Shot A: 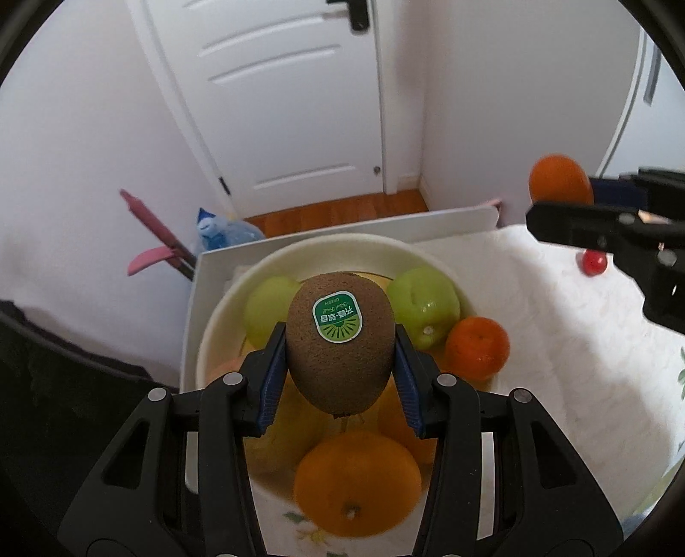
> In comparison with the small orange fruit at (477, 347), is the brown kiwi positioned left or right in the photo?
Left
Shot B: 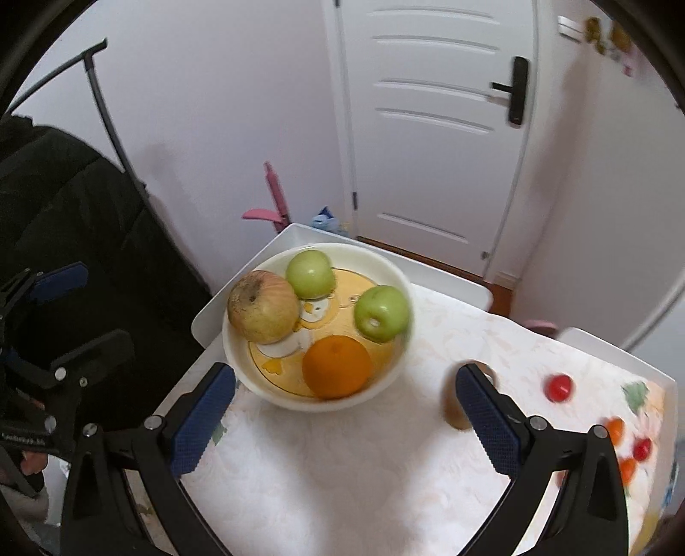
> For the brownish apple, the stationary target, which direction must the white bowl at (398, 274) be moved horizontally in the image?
Left
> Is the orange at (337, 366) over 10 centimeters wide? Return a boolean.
False
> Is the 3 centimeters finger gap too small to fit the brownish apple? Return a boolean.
True
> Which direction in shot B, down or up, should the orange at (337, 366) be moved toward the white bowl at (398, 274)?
Up
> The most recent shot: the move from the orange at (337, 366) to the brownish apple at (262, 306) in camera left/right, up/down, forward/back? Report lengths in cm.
6.6 centimeters left, 4.5 centimeters up and 2.3 centimeters forward
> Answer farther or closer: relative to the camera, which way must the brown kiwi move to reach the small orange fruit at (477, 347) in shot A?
Farther
